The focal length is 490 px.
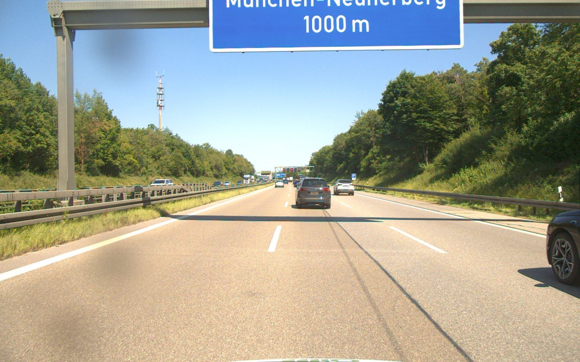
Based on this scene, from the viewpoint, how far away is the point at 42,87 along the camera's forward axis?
70552mm

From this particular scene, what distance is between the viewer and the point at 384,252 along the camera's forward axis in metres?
10.4

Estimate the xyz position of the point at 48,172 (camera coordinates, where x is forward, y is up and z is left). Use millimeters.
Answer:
(65752, 741, 33250)

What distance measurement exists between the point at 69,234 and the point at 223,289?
20.9 ft

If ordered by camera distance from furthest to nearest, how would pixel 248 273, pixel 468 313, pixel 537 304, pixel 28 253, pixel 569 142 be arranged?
pixel 569 142, pixel 28 253, pixel 248 273, pixel 537 304, pixel 468 313

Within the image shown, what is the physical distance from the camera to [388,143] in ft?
238

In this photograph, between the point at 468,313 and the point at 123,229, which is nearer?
the point at 468,313

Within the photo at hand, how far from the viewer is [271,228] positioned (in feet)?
50.4

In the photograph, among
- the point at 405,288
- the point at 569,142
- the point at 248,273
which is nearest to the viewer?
the point at 405,288

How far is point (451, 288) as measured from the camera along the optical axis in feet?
22.9

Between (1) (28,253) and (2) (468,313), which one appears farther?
(1) (28,253)

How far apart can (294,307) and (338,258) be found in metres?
3.73

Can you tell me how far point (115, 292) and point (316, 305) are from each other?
8.97 feet

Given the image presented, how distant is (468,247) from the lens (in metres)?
11.3

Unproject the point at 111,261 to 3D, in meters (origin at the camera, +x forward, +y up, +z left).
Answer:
(8.93, -1.47, 3.36)

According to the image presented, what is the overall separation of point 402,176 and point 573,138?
42.7m

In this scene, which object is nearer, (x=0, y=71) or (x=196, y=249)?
(x=196, y=249)

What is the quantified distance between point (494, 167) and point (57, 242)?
120ft

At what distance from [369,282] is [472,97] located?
211 ft

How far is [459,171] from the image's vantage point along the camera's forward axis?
45.7 meters

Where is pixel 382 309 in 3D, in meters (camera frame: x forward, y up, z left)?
(5.78, -1.49, -1.04)

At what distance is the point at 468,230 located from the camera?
50.2 ft

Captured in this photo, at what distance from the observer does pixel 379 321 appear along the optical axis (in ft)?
17.4
